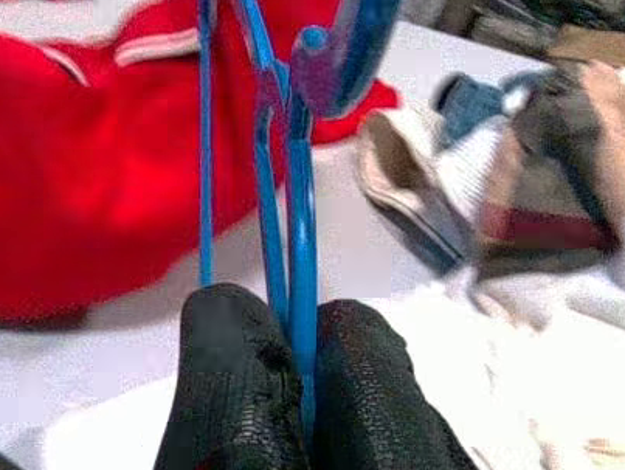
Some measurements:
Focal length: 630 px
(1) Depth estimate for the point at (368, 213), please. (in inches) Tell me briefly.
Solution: Approximately 15 inches.
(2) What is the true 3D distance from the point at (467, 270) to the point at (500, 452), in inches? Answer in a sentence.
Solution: That's roughly 4 inches.
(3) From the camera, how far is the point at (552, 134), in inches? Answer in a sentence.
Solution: That's 11 inches.
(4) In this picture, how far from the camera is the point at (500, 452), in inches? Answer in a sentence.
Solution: I'd estimate 9 inches.
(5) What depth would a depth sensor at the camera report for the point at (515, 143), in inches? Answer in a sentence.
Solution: It's about 12 inches away.
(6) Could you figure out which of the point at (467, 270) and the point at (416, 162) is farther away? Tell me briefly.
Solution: the point at (416, 162)
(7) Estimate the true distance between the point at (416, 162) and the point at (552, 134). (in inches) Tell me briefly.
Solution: Roughly 4 inches in a straight line.
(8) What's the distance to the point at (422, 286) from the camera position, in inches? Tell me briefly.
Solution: 14 inches.
